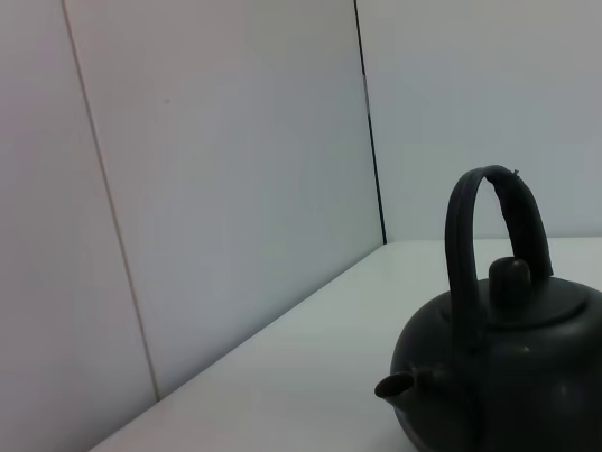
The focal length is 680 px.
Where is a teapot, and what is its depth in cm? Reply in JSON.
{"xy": [519, 386], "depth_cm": 31.3}
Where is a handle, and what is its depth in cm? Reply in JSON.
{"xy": [519, 208], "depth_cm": 37.6}
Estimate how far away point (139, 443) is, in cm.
45.4
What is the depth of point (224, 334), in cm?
59.1
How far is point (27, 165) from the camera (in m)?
0.422
